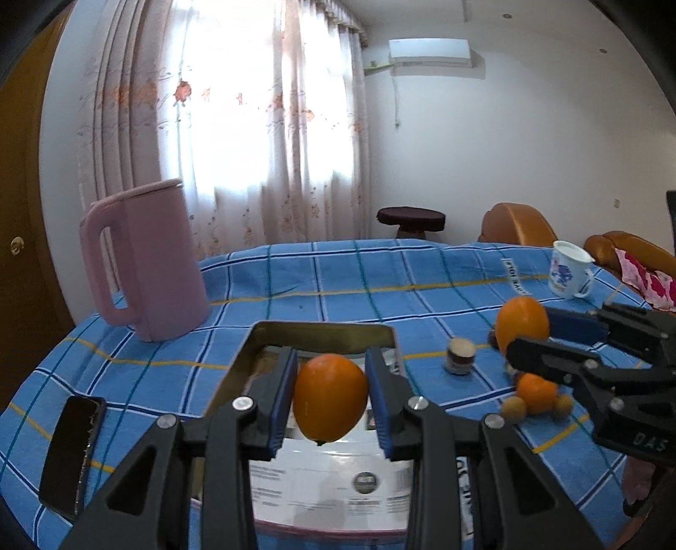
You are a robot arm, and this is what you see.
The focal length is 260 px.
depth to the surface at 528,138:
63 inches
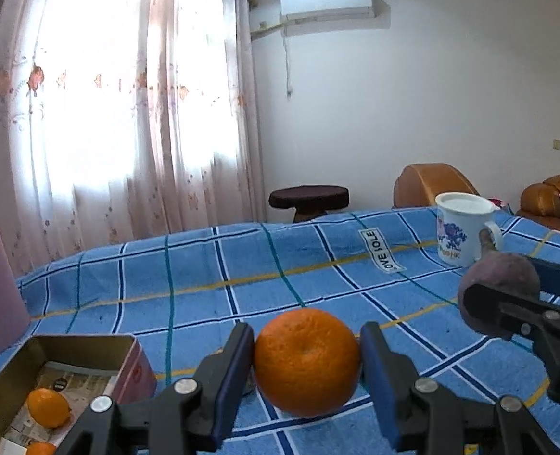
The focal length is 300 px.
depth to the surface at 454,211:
14 inches
